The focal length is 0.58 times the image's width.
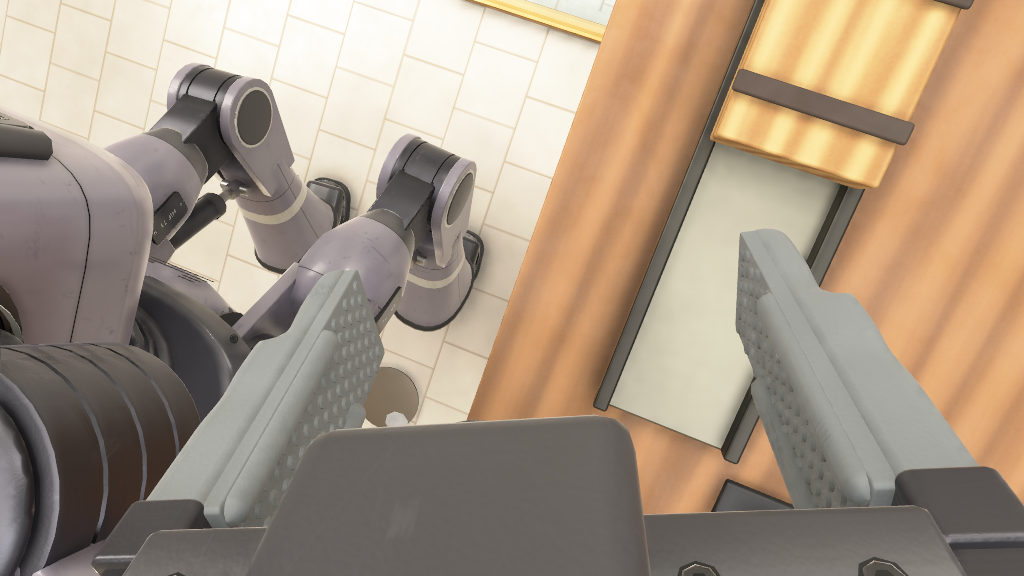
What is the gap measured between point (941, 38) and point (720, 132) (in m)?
0.115

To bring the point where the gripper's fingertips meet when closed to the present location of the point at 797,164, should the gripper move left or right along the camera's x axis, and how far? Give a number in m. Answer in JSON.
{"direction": "right", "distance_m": 0.150}

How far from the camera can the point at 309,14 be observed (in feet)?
4.006

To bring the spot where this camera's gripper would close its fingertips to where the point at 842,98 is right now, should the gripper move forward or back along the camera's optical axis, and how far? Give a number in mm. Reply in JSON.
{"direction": "forward", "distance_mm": 164}

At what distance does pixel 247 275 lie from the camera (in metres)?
1.330

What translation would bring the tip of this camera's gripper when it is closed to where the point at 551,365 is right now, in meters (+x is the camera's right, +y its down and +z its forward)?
(0.019, 0.053, 0.276)

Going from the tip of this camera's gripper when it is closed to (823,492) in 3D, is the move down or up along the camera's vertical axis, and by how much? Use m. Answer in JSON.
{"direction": "down", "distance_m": 0.031}

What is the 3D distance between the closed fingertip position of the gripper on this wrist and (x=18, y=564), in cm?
17.9

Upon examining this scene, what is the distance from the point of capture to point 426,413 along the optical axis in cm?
130.0

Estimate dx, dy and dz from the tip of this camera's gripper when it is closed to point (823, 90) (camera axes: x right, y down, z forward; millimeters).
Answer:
(157, -107, 165)

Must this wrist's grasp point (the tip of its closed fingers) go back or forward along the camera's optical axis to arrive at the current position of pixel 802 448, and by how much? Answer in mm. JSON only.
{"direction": "back", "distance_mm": 49}

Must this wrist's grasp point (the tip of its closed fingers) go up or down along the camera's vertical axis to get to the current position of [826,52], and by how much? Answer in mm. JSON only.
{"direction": "up", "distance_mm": 126}

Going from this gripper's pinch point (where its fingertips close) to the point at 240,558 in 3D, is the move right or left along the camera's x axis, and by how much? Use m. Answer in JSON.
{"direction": "left", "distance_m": 0.042}

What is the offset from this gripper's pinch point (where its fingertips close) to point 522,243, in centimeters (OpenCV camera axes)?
(1.2, -9.1, 105.1)

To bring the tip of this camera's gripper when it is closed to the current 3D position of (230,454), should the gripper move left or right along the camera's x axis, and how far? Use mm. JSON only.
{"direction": "left", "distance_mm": 57}

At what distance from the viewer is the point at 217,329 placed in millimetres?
555

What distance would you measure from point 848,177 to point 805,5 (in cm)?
9.3

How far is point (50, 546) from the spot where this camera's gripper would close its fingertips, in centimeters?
17.0

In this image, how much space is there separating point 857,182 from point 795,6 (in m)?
0.099

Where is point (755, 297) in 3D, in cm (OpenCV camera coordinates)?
(5.3, 0.2, 13.2)
